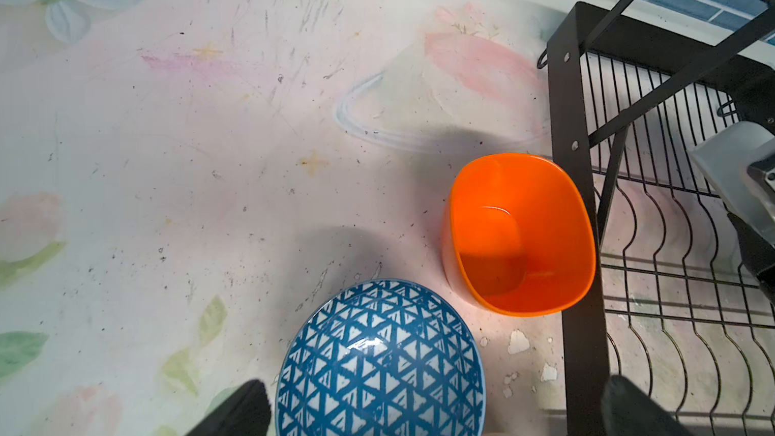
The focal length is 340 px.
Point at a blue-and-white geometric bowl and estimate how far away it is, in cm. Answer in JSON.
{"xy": [382, 383], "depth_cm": 23.6}
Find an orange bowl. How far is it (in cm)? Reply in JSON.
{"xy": [518, 241], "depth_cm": 32.8}
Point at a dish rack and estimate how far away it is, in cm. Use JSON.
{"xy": [705, 315], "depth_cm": 34.5}
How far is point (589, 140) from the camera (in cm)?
29.9
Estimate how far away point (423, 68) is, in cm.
36.4
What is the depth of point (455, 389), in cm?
22.0
